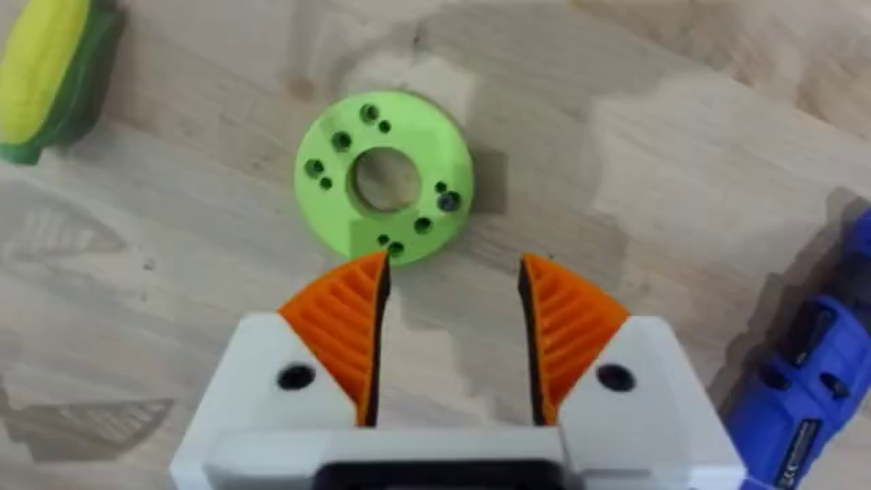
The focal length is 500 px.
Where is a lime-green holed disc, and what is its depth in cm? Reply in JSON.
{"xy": [379, 120], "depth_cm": 23.7}
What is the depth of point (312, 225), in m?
0.255
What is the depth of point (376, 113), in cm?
24.4
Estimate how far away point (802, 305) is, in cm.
27.4
